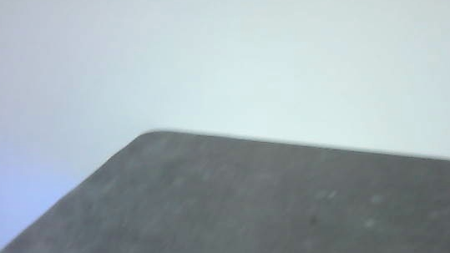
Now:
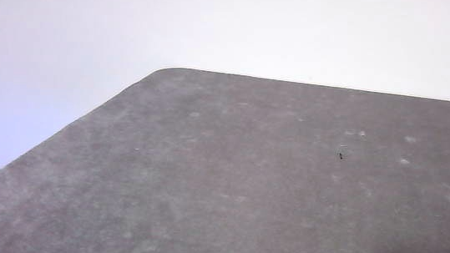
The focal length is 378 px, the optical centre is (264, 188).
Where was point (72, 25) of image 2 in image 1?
[60, 93]
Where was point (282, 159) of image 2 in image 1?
[260, 226]
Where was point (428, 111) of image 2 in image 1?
[392, 168]
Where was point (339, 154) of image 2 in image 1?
[311, 218]
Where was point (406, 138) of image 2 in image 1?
[372, 198]
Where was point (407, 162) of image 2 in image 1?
[373, 224]
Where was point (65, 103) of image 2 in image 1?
[52, 164]
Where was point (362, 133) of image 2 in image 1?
[332, 195]
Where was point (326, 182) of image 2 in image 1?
[300, 249]
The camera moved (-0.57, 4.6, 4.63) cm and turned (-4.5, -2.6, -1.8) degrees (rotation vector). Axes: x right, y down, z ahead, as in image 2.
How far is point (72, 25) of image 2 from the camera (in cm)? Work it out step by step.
Same point in image 1: (60, 93)
Lens distortion: small
Corrected for the turn = (60, 93) rotated by (4.5, 2.6, 1.8) degrees = (81, 57)
Shift in y = 57 - 25 = 32 px
Pixels from centre = 57 - 188 = -131 px
Depth = (focal length * move down - pixels from centre * move ahead) / shift = (378 * 4.6 - (-131) * 4.63) / 32 = (1738.8 - (-606.53)) / 32 = 2345.33 / 32 = 73.3 cm
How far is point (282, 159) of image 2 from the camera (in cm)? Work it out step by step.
Same point in image 1: (260, 226)
Lens distortion: small
Corrected for the turn = (260, 226) rotated by (4.5, 2.6, 1.8) degrees = (276, 196)
Shift in y = 196 - 159 = 37 px
Pixels from centre = 196 - 188 = 8 px
Depth = (focal length * move down - pixels from centre * move ahead) / shift = (378 * 4.6 - 8 * 4.63) / 37 = (1738.8 - 37.04) / 37 = 1701.76 / 37 = 46.0 cm
